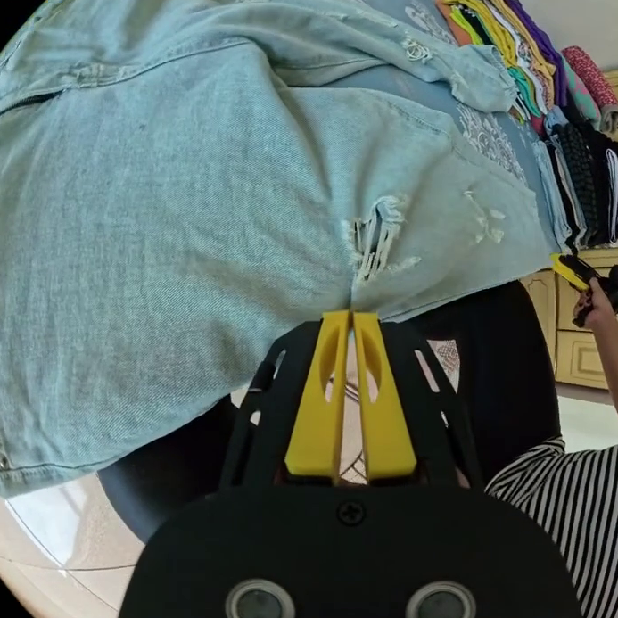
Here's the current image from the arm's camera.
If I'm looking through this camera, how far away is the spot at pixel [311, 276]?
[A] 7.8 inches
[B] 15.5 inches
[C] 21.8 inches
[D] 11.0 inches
A
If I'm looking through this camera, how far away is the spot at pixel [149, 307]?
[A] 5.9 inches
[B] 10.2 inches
A
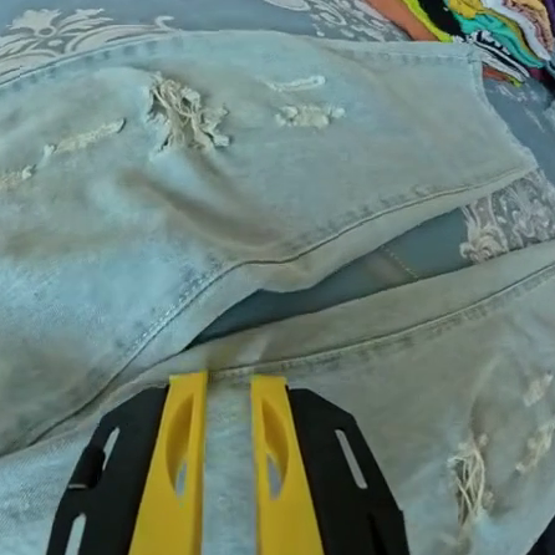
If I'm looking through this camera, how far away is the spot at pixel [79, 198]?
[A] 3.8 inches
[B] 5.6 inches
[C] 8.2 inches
C
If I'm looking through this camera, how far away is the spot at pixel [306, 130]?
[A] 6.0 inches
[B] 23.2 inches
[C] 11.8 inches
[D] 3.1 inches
C
